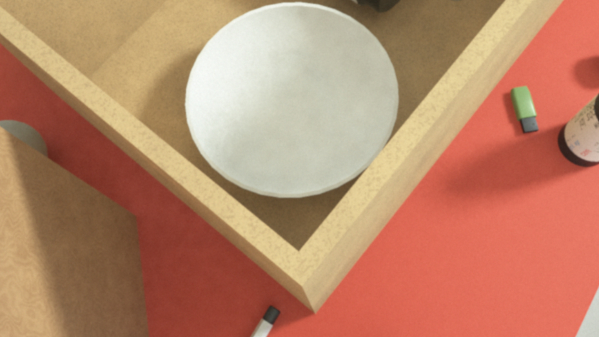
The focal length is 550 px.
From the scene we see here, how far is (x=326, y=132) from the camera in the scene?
467 millimetres

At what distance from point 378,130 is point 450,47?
0.116 metres

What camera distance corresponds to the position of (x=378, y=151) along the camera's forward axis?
0.418m

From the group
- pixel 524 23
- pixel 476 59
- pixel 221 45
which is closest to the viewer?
pixel 476 59

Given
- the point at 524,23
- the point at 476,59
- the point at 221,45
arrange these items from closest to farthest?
1. the point at 476,59
2. the point at 524,23
3. the point at 221,45

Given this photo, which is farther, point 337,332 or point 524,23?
point 337,332

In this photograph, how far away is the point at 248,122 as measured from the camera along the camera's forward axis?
1.553 ft

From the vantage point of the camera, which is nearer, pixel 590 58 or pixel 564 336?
pixel 564 336

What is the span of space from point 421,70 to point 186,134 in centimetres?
21.4

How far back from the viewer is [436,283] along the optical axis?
1.415 feet

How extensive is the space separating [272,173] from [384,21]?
0.585ft

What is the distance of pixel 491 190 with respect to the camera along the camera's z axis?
0.452m

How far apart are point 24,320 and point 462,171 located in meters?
0.340

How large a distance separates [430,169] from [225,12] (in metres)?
0.237

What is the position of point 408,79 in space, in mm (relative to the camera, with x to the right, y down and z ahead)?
(96, -79, 483)

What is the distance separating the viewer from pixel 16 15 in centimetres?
39.3

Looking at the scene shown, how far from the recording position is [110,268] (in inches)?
14.91

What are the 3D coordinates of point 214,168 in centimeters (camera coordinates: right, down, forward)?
(-6.5, 0.0, 42.1)

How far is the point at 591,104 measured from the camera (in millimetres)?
403

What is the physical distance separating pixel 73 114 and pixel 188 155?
116mm

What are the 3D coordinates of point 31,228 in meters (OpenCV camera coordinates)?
(-0.137, 0.031, 0.281)

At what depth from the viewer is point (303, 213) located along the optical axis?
0.451 metres
